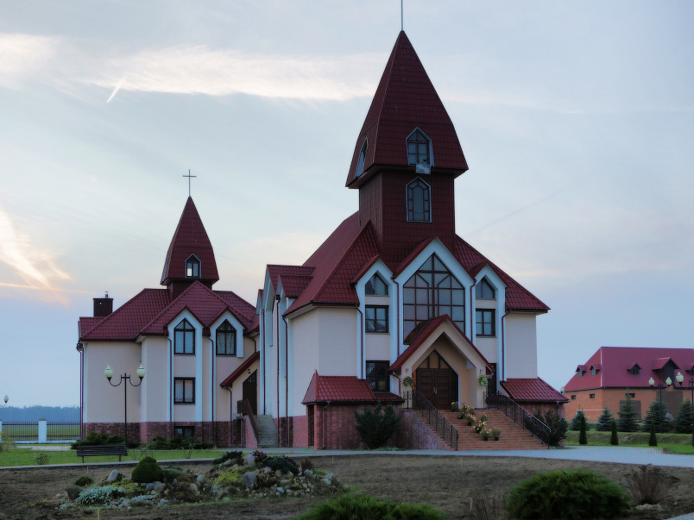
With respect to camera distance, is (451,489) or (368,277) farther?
(368,277)

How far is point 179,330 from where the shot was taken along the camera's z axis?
155 ft

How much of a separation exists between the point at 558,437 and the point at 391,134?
1460cm

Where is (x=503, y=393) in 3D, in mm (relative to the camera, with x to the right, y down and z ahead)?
(6641, 5672, 36731)

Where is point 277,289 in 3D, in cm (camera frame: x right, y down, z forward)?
(-327, 138, 4117)

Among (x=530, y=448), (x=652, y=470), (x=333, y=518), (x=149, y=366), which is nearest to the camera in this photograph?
(x=333, y=518)

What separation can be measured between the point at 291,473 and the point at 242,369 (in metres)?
28.1

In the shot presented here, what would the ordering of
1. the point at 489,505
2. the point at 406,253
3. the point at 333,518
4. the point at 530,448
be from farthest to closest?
the point at 406,253 > the point at 530,448 > the point at 489,505 > the point at 333,518

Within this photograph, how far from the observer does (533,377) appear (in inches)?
1500

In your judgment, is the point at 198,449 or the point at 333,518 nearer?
the point at 333,518

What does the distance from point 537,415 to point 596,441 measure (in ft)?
43.1

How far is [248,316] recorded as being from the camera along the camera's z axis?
5030 centimetres

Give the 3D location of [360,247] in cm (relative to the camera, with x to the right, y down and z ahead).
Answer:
(59, -56, 3797)

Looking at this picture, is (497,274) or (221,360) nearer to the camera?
(497,274)

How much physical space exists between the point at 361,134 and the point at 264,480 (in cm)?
2550

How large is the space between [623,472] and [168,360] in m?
31.5

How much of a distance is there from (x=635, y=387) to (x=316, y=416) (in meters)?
47.2

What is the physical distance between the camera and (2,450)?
3612 cm

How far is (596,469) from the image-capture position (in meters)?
20.1

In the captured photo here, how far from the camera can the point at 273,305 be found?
42679 millimetres

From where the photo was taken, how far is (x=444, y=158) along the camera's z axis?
126 ft

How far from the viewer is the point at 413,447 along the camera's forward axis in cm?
3253

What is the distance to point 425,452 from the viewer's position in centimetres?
2928
